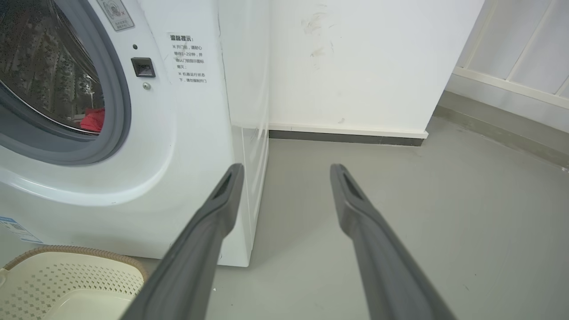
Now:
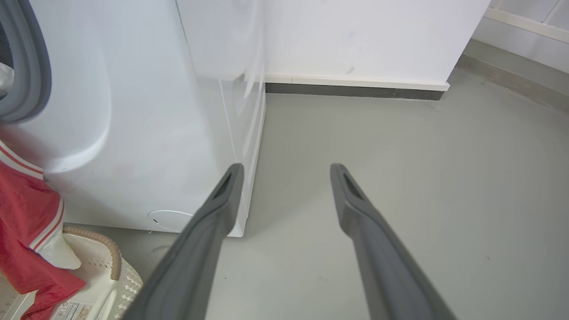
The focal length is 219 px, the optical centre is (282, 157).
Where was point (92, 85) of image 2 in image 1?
[156, 144]
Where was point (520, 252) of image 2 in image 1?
[496, 282]
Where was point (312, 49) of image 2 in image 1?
[308, 104]
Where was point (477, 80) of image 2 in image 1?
[454, 128]
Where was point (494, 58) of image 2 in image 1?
[467, 109]
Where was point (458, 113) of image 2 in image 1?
[438, 157]
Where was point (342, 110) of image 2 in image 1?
[335, 155]
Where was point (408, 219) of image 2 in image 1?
hidden
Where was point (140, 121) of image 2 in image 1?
[188, 169]
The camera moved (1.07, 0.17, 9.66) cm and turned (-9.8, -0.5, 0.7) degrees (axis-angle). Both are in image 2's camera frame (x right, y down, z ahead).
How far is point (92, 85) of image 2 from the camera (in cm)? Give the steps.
Match in image 1: (156, 144)
Lens distortion: too large to triangulate
Depth by eye ≈ 21.4 cm
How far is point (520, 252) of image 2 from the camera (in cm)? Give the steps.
Match in image 1: (496, 282)
Lens distortion: too large to triangulate
Depth by eye ≈ 46.0 cm
